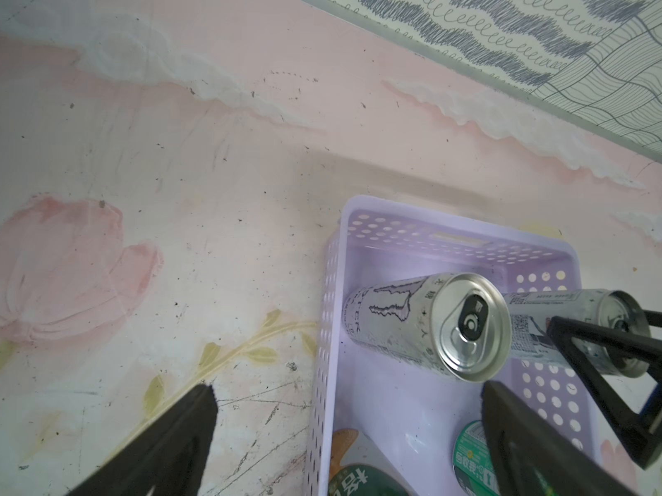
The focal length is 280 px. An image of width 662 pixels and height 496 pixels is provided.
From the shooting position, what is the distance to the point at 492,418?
0.088 m

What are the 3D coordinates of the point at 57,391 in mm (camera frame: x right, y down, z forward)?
(-198, 97, 217)

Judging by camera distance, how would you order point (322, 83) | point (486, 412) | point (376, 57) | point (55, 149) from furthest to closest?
point (376, 57)
point (322, 83)
point (55, 149)
point (486, 412)

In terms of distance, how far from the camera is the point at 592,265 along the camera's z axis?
394mm

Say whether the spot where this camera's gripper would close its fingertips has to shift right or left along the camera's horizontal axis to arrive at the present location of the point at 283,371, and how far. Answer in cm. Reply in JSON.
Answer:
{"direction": "left", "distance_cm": 4.8}

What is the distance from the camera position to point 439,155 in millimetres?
353

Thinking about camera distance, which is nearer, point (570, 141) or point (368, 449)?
point (368, 449)

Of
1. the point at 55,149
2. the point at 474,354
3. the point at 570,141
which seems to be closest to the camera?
the point at 474,354

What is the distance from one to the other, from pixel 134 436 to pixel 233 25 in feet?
1.225

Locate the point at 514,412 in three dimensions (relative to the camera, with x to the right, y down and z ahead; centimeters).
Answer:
(5.2, 4.4, 7.7)

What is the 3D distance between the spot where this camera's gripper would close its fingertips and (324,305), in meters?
0.160

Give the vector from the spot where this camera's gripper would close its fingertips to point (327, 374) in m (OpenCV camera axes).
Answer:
(-0.008, 0.032, 0.097)

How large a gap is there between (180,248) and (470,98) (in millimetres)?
412

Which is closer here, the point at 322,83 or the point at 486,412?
the point at 486,412

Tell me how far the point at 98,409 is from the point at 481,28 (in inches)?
22.34

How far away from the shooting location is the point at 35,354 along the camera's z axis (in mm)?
217

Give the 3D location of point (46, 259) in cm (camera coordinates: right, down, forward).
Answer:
(-21.8, 0.8, 22.8)

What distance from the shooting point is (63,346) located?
0.222 m

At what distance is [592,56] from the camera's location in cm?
37.1

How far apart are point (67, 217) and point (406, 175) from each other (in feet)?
1.061

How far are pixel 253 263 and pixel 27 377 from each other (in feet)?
0.555

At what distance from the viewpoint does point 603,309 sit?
18.1 cm

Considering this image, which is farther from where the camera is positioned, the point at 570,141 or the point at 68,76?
the point at 570,141

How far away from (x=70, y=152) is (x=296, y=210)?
0.191 m

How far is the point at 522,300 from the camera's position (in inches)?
9.20

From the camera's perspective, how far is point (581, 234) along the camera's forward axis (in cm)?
40.0

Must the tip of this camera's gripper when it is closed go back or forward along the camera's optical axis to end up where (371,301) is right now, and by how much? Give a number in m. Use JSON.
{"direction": "forward", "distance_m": 0.119}
